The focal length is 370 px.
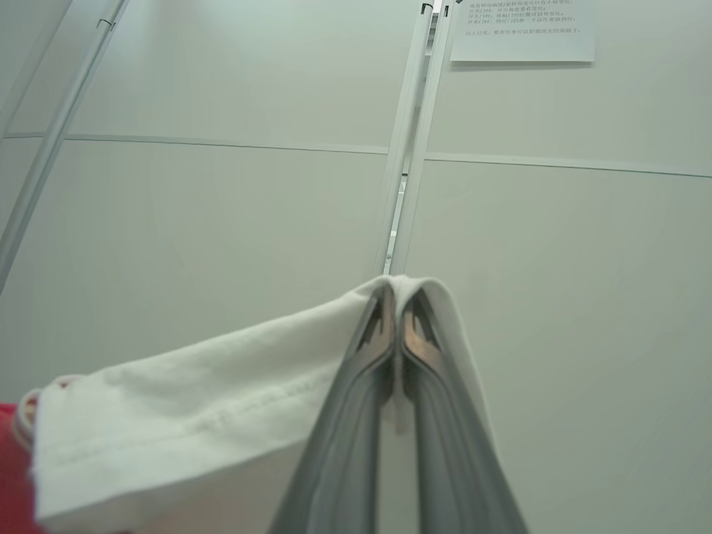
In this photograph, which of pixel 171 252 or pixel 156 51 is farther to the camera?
pixel 156 51

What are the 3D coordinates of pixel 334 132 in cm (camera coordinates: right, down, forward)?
(-4.6, -30.0, 82.2)

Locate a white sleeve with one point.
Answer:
[209, 416]

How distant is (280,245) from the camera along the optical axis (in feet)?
2.566

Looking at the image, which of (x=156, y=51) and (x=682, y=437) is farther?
(x=156, y=51)

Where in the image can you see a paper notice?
(523,29)

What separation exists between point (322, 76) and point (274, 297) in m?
0.533

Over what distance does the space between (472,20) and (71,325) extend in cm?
116.1

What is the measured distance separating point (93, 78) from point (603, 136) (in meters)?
1.299

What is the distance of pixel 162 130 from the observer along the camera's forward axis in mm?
933

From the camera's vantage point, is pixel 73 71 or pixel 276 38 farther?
pixel 73 71

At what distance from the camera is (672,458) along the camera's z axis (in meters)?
0.520

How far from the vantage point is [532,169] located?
698 millimetres

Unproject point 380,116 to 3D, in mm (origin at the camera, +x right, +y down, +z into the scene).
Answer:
(57, -334, 805)

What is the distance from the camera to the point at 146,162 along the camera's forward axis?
921 mm

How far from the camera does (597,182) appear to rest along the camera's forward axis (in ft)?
2.161

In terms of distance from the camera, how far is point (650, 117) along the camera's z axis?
0.667 meters

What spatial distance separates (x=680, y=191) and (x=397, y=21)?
28.49 inches

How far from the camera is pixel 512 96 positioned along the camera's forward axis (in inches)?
29.61
